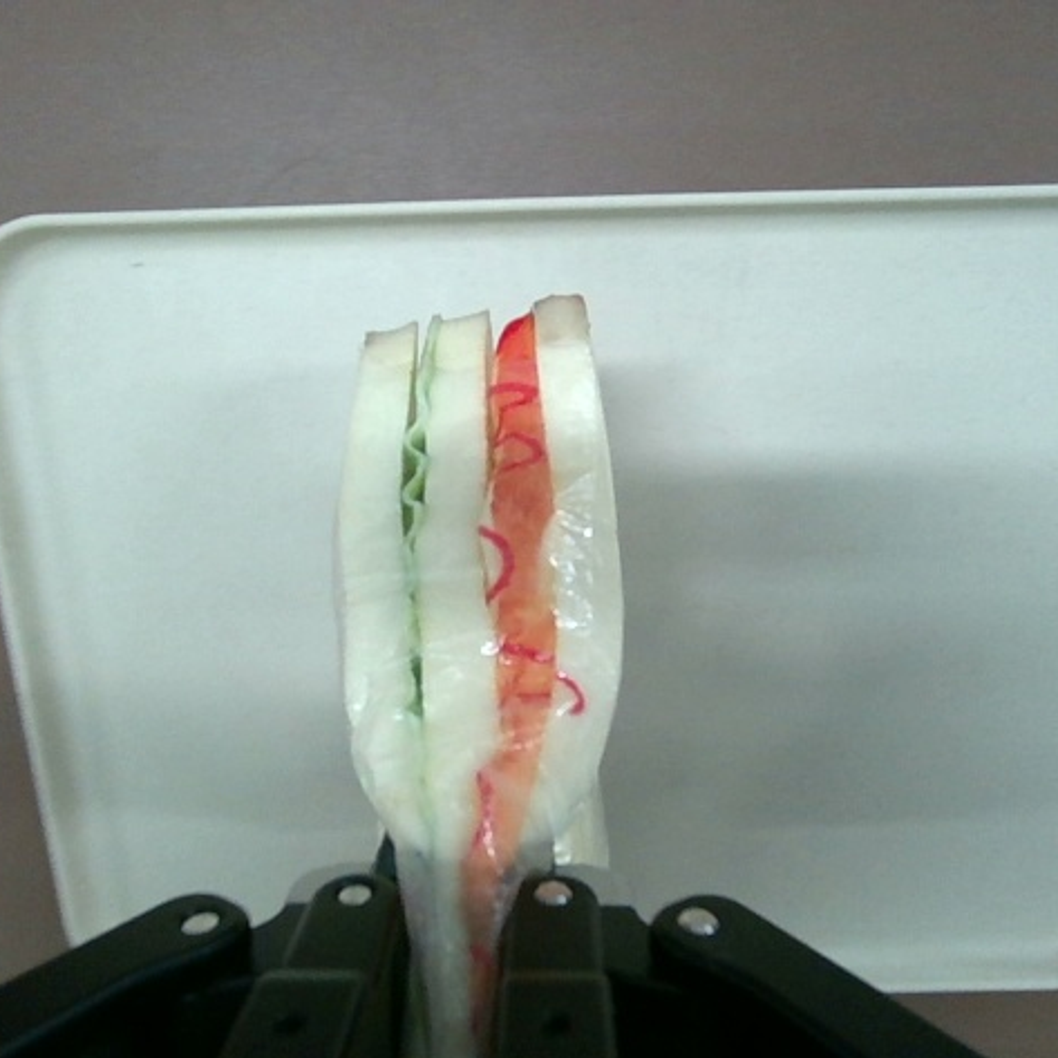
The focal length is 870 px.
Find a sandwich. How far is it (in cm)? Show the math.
Position in the image: (477, 672)
Endpoints: (345, 692), (620, 679)
Apparent size = sqrt((620 - 345)^2 + (692 - 679)^2) = 275 px
Actual size: about 4.6 cm
Depth = focal length * actual size / apparent size = 870 * 4.6 / 275 = 14.6 cm
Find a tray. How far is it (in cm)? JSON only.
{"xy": [898, 560], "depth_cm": 27.1}
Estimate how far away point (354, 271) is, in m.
0.252
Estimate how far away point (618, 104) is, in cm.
24.0
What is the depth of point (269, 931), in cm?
11.6
